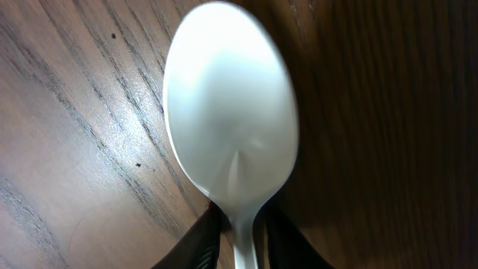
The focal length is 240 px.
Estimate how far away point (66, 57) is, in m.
0.070
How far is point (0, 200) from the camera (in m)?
0.089
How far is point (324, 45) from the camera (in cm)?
7.1
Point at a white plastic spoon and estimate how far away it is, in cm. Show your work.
Pixel: (232, 112)
Edges: (172, 147), (298, 122)
Size in the image = √((298 − 172)² + (147 − 122)²) = 128 px
True size ≈ 4.1 cm
Depth = focal length × true size / size in the image = 240 × 4.1 / 128 = 7.7 cm
